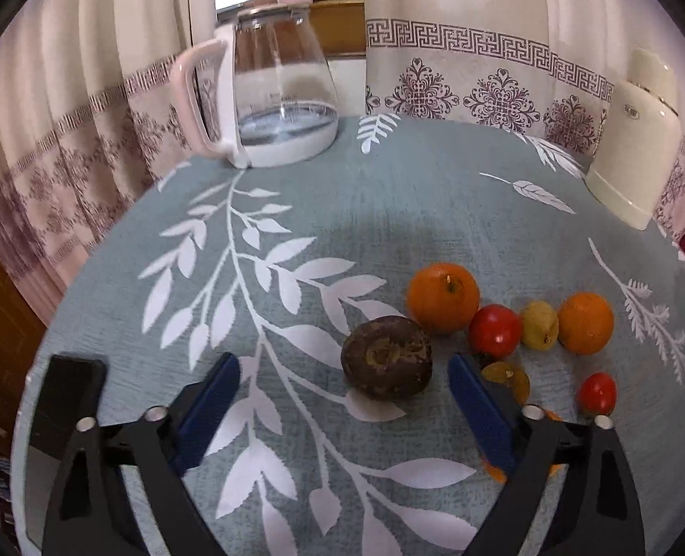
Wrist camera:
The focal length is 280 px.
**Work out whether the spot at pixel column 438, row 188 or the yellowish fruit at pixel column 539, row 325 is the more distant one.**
spot at pixel column 438, row 188

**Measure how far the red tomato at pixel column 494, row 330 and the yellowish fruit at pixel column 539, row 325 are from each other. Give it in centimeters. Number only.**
3.1

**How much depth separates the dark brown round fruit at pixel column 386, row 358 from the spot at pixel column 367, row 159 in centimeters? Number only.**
16.5

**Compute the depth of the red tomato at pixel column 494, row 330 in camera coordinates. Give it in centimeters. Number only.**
12.3

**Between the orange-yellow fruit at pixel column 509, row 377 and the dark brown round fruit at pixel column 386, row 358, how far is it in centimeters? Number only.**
5.9

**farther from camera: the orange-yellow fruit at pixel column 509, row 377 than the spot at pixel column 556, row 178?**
nope

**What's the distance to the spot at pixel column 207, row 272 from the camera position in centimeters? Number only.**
18.1

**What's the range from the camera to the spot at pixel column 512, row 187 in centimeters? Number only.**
24.0

